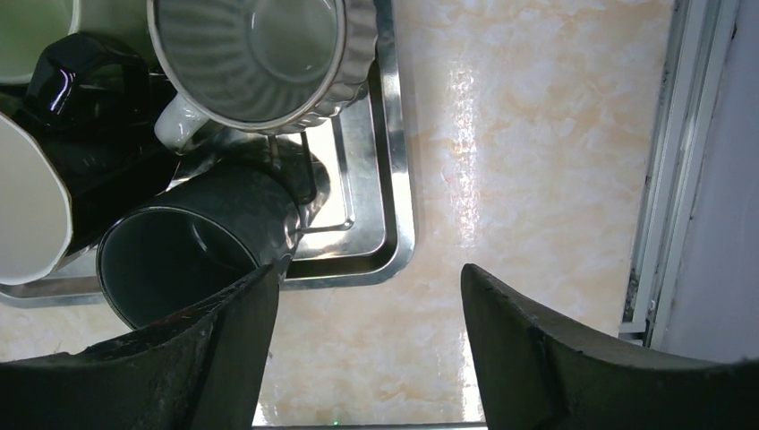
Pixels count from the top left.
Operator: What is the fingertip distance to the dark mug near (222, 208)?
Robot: My estimate: 3.7 in.
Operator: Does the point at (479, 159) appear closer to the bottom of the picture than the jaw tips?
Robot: No.
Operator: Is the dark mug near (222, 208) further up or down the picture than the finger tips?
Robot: In the picture, the dark mug near (222, 208) appears further up.
